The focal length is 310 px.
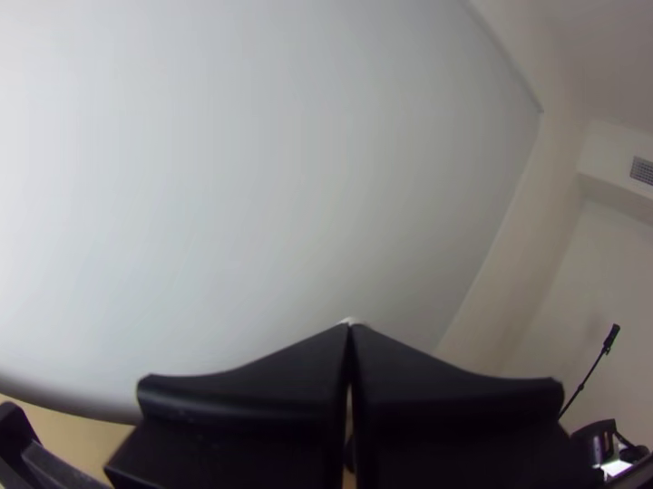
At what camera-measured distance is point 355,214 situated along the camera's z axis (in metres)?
0.692

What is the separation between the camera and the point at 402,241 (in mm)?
791

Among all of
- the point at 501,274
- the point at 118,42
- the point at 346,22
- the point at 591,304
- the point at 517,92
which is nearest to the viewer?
the point at 118,42

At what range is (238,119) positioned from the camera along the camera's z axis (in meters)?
0.504

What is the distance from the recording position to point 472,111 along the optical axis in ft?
2.448

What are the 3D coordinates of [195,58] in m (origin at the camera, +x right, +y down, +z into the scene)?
(-0.226, -0.313, 0.426)

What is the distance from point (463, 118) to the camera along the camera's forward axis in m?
0.739

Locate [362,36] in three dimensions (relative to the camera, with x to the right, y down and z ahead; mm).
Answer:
(66, -426, 535)

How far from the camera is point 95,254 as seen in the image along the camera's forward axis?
456 millimetres

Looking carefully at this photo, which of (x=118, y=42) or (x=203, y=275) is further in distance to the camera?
(x=203, y=275)

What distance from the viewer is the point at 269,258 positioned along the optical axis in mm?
634

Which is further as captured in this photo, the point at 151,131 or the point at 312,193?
the point at 312,193

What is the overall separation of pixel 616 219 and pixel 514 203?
3.723ft

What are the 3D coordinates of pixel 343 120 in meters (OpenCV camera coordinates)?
(0.031, -0.249, 0.595)

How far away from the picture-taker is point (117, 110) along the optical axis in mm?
397

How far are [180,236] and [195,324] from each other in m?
0.194

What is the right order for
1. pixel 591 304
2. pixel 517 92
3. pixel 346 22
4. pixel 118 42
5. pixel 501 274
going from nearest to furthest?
pixel 118 42
pixel 346 22
pixel 517 92
pixel 501 274
pixel 591 304

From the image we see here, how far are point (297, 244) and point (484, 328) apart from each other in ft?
3.413

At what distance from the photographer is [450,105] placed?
2.307ft

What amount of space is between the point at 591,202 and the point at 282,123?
197.0 cm

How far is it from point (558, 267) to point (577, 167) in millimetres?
643

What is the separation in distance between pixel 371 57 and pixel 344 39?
0.073 metres

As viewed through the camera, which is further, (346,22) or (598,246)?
(598,246)
